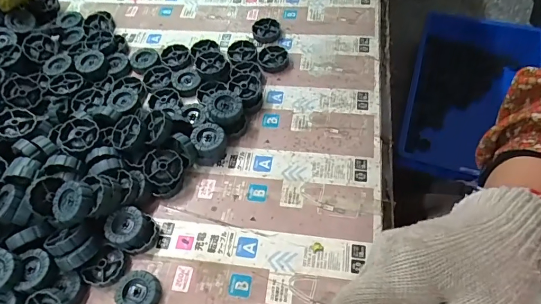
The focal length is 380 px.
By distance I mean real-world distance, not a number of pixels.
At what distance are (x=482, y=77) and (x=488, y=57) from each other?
0.078 m

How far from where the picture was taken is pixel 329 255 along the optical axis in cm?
35.8

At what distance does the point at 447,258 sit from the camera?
0.217 m

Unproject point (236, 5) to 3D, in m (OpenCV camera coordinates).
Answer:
(-0.050, -0.218, 0.563)

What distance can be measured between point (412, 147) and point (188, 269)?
2.935ft

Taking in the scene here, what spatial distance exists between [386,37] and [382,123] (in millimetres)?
152

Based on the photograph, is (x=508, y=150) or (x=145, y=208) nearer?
(x=508, y=150)

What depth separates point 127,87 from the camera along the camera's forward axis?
47.2 cm

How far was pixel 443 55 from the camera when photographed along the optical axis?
3.726 feet

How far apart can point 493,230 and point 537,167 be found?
8.0cm

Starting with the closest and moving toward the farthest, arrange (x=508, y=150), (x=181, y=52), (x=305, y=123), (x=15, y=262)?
1. (x=508, y=150)
2. (x=15, y=262)
3. (x=305, y=123)
4. (x=181, y=52)

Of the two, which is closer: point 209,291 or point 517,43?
point 209,291

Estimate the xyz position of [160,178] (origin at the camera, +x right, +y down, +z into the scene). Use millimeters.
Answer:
(-114, 27, 392)

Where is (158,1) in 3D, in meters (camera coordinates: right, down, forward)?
(-0.173, -0.233, 0.585)

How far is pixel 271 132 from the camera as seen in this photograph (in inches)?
17.35

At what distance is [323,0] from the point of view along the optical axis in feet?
1.756

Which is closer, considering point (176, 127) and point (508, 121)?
point (508, 121)

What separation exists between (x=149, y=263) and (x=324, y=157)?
8.24 inches

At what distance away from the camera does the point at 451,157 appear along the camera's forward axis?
101.3 centimetres

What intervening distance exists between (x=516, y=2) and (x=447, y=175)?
0.804 meters

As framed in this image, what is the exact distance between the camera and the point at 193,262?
36.5 cm

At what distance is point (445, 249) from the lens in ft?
0.720

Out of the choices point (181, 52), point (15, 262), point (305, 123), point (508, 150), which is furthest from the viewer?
point (181, 52)
